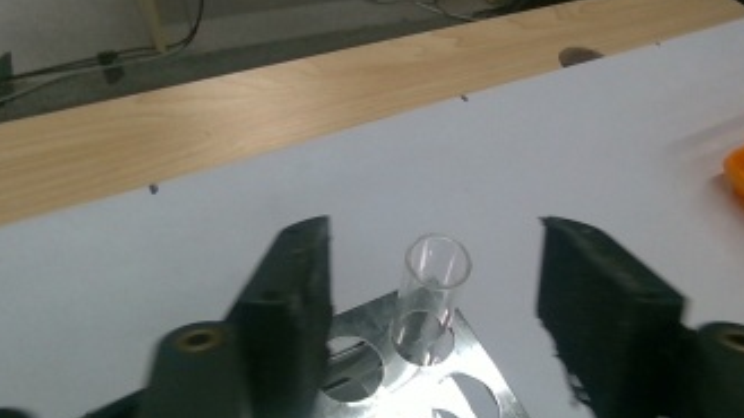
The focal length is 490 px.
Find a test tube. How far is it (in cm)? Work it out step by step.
Pixel: (437, 265)
Edges: (399, 291), (456, 306)
Span in pixels = √((456 − 399)² + (306 − 291)²) = 59 px
Real span ≈ 1.4 cm
Depth = focal length × real span / span in pixels = 490 × 1.4 / 59 = 11.6 cm
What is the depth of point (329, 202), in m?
0.258
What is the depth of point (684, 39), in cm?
40.7
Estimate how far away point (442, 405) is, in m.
0.129
